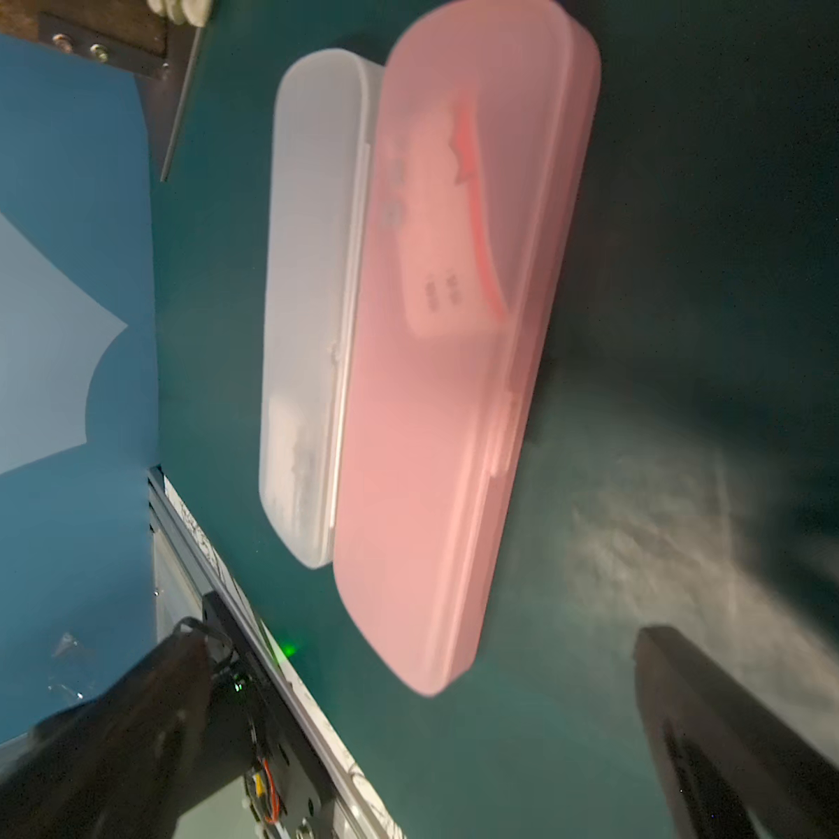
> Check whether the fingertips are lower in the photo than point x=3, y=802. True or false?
false
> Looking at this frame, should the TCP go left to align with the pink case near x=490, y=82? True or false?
false
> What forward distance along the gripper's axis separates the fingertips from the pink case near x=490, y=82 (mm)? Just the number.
85
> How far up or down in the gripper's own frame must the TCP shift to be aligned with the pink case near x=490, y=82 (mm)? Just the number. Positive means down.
-101
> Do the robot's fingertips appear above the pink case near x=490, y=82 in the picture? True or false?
false
